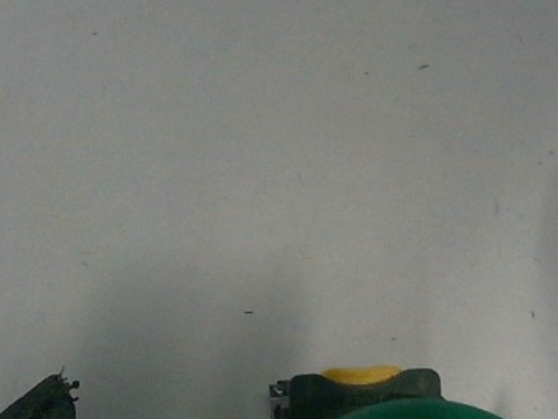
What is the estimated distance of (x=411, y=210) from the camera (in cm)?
15.2

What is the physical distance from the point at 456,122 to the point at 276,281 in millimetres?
58

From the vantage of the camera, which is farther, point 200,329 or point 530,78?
point 530,78

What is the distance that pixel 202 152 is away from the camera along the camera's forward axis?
0.494 feet

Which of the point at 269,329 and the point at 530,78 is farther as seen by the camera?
the point at 530,78

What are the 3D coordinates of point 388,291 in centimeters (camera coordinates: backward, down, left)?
(-14.6, 1.8, -2.4)

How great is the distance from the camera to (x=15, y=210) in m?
0.144

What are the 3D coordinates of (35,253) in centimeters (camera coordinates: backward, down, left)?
(-14.1, 1.0, 5.2)

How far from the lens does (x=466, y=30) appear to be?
16.6cm

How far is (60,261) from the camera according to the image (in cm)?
14.1

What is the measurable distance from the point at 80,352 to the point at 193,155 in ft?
0.162

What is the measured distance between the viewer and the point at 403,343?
0.470ft

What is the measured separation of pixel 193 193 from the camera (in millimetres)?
148

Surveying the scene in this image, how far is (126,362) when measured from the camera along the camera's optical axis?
0.137 m

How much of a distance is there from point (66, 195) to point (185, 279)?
32 mm

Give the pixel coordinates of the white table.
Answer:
[241, 89]

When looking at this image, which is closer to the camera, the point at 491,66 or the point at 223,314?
the point at 223,314

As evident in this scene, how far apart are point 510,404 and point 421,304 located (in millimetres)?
29
